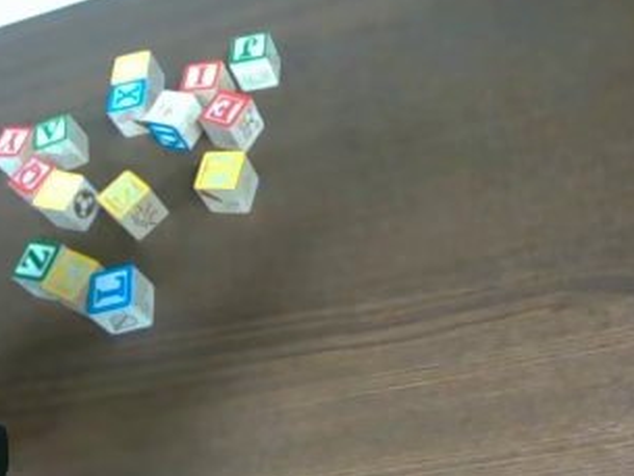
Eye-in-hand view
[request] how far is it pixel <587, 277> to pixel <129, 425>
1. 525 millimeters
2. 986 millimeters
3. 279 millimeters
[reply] 3.
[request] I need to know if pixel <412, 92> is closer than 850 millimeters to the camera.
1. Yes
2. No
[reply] 1.
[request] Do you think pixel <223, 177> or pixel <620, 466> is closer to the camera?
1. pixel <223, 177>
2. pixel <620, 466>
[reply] 2.
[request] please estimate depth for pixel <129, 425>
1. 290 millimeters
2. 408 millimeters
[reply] 2.
